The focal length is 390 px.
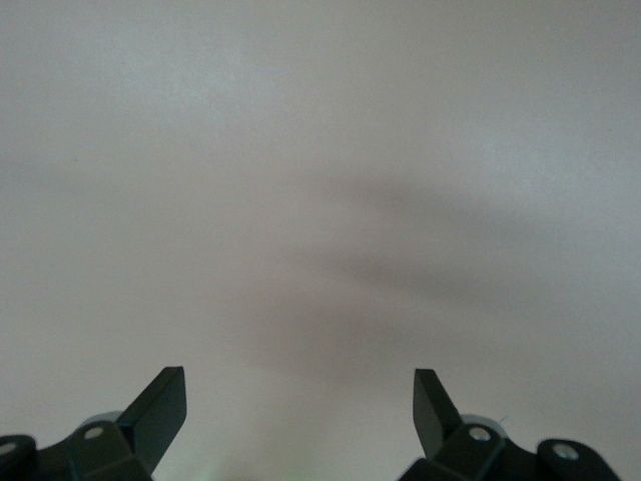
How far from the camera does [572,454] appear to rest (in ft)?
0.29

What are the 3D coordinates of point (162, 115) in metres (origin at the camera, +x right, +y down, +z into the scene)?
(-0.207, -0.168, 0.499)

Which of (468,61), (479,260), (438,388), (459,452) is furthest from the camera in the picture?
(479,260)

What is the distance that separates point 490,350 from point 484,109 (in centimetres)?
33.2

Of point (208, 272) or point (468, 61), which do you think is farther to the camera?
point (208, 272)

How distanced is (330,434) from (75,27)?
662 millimetres

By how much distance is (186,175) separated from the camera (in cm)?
51.8

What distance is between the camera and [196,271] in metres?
0.55

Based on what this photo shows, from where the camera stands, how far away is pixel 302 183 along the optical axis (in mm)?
512

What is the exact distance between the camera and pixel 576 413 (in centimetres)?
57.5

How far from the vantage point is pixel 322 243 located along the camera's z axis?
1.751 ft

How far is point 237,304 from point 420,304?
10.29 inches

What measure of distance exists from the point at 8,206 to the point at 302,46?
45.6cm

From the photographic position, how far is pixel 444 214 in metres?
0.51

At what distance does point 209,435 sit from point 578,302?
1.926 ft

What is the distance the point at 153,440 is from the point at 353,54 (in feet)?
1.52

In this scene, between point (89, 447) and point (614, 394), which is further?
point (614, 394)

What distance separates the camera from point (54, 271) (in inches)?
22.27

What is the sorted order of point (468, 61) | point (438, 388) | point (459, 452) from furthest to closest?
point (468, 61) > point (438, 388) > point (459, 452)

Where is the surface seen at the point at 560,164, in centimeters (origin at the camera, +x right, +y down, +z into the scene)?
(29.9, -10.2, 48.7)

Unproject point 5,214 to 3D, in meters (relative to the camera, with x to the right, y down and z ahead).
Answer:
(-0.410, -0.040, 0.499)

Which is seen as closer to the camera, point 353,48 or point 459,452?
point 459,452

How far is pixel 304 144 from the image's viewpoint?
49.7 centimetres
